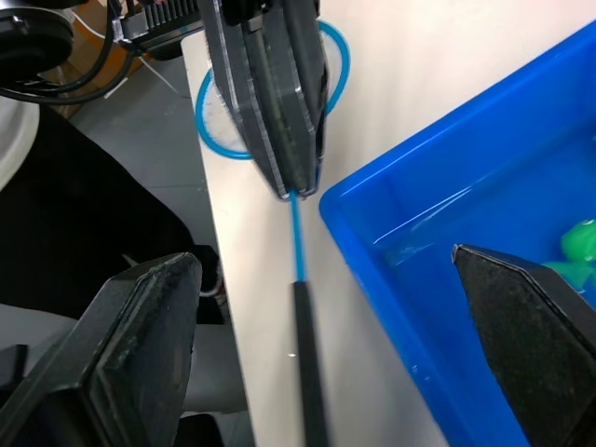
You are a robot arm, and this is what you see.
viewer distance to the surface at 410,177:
19.7 centimetres
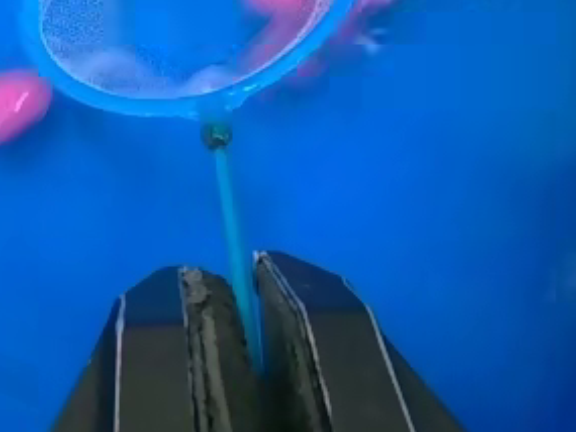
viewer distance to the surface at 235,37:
18.5 centimetres
